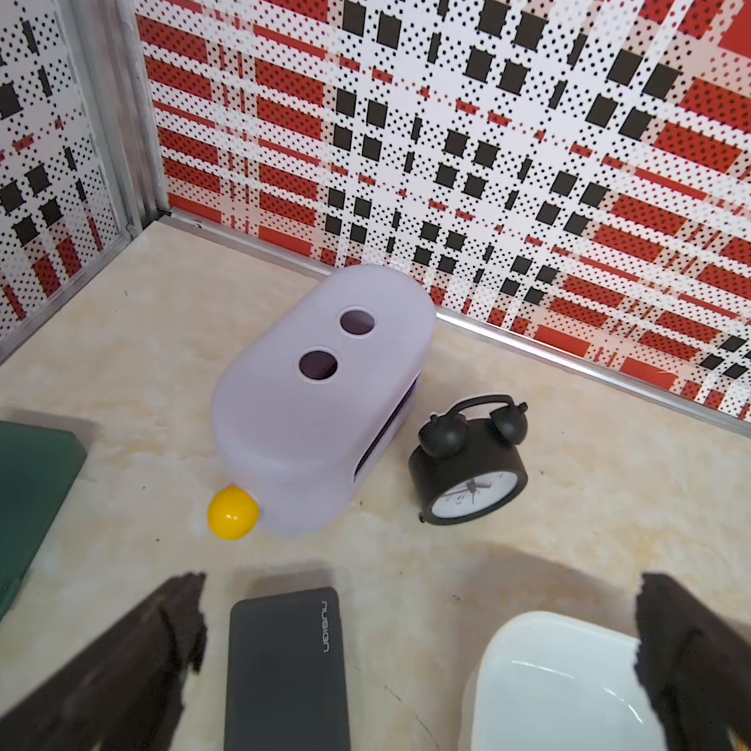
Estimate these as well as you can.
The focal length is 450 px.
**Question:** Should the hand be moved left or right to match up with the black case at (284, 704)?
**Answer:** Left.

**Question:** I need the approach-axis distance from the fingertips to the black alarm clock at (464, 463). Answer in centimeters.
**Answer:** Approximately 19.0 centimetres.

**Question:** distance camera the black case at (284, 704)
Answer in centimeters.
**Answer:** Approximately 26.5 centimetres.

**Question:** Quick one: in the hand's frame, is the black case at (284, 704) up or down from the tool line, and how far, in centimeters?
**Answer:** Down by 20.9 centimetres.

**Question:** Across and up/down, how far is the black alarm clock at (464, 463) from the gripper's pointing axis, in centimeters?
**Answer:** Right by 3.5 centimetres, then down by 13.0 centimetres.

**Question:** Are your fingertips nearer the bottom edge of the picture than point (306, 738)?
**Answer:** No.

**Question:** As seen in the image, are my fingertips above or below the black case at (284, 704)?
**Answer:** Above.

